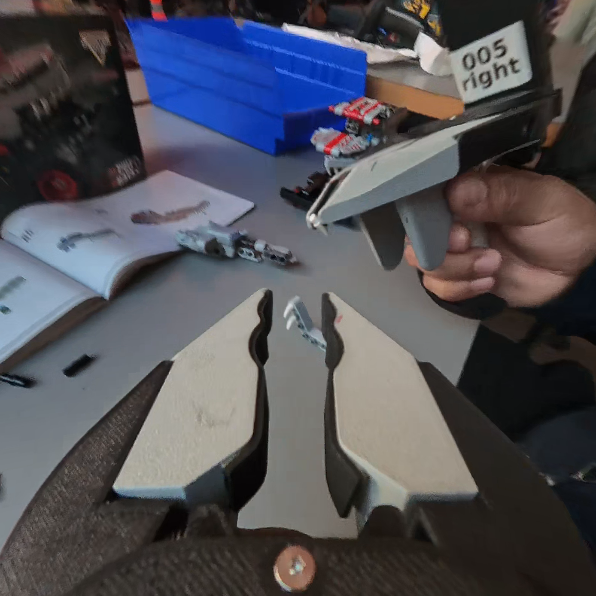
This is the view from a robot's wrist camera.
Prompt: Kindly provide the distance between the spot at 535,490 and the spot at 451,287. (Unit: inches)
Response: 6.6

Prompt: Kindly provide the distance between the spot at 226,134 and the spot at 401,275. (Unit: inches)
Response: 14.0

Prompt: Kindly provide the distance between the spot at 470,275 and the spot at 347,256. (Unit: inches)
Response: 5.5

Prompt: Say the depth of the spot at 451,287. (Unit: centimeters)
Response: 21.5

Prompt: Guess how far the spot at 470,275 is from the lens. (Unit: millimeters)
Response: 205

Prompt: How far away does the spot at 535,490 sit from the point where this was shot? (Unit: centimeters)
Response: 6.1

